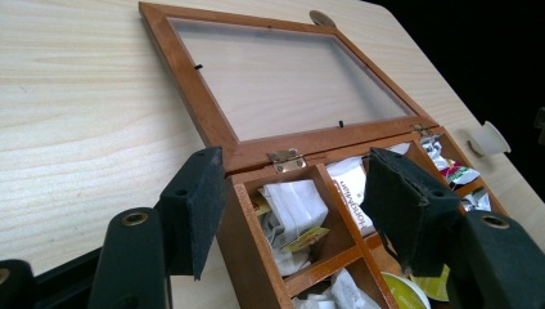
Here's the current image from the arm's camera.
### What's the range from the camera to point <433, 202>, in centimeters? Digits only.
7

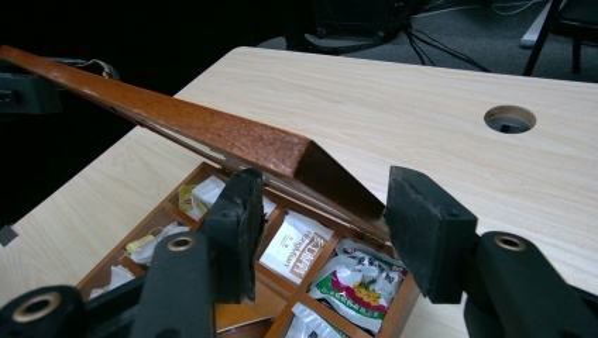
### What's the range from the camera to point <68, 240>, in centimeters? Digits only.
41

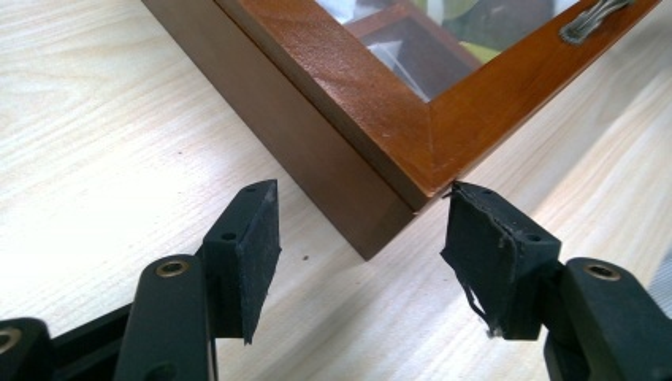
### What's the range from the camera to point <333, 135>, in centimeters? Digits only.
11

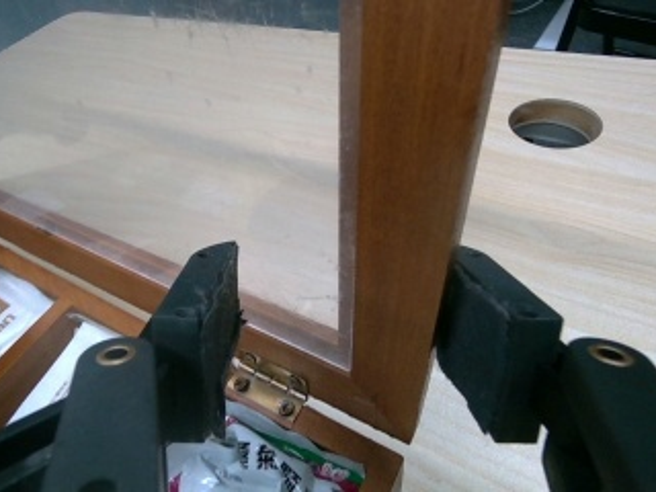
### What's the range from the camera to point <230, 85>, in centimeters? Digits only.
8

